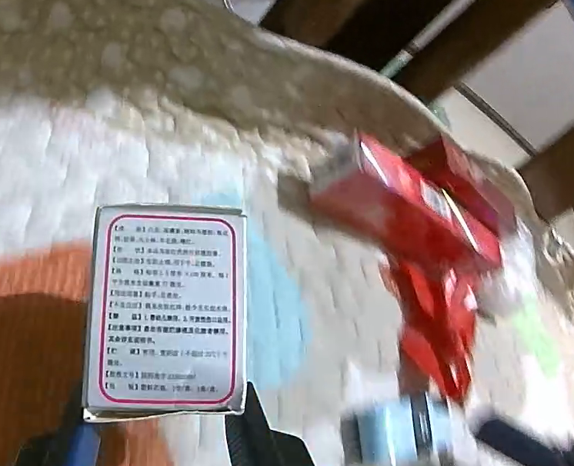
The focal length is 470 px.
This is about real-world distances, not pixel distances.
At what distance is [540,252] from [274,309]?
362 millimetres

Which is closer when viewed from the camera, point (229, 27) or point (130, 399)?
point (130, 399)

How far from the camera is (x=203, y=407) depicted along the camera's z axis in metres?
0.096

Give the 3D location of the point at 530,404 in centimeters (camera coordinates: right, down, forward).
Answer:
(19.6, 12.2, 31.4)

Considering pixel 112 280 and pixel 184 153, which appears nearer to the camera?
pixel 112 280

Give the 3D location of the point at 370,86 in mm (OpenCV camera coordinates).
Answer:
(47, -77, 242)

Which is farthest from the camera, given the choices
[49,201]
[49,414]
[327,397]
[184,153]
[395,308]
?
[395,308]

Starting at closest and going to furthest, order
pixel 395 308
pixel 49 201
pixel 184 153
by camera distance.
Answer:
pixel 49 201
pixel 184 153
pixel 395 308

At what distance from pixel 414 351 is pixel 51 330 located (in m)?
0.174

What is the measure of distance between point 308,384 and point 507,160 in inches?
74.07

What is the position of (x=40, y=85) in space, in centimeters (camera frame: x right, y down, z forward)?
(-11.0, -7.2, 19.1)

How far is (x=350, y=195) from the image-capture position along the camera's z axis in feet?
0.792

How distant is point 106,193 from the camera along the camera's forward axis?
18.5cm

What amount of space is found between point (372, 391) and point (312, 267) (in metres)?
0.067

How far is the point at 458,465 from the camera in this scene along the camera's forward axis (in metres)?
0.235

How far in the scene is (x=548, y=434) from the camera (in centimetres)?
31.9

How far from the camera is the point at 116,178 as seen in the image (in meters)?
0.192

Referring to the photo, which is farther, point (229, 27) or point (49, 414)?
point (229, 27)

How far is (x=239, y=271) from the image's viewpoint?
0.109 metres

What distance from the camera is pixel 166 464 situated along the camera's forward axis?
14.6 centimetres

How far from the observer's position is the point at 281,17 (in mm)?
205

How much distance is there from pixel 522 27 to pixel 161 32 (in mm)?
194

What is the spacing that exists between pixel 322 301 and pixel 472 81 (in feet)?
6.007
